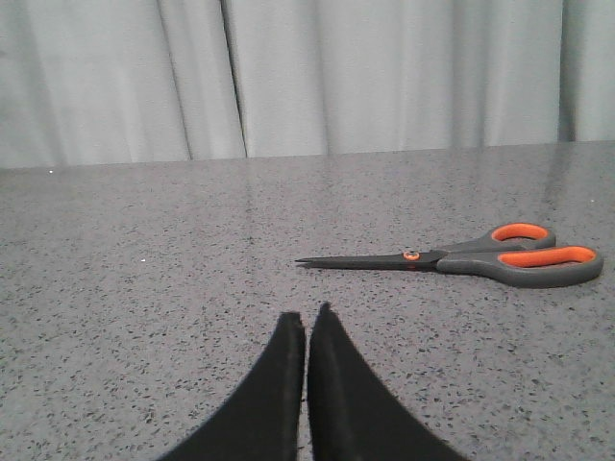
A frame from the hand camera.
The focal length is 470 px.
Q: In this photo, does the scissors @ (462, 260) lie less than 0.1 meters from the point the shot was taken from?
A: no
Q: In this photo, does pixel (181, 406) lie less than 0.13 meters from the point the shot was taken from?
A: no
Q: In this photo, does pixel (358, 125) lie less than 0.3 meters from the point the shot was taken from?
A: no
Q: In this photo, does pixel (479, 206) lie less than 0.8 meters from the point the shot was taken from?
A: yes
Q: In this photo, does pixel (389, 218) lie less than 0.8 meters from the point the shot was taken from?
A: yes
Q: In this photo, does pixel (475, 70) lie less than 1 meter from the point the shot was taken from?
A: yes
